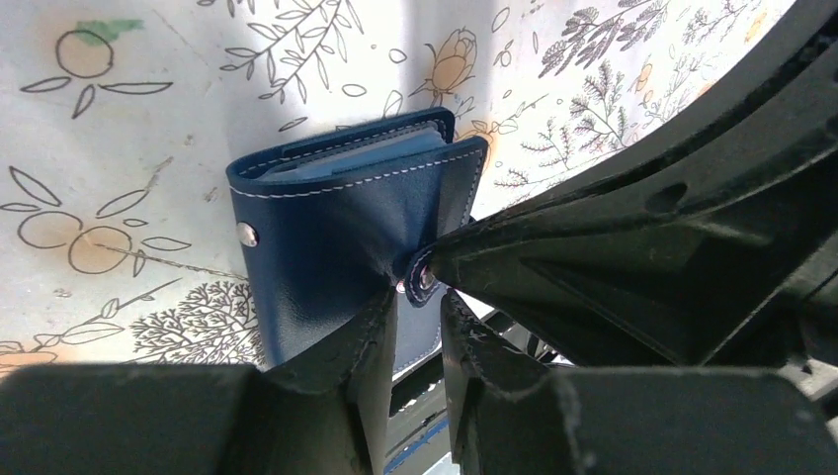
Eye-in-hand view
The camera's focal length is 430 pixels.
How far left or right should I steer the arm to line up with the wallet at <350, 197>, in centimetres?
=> Left 1.6 cm
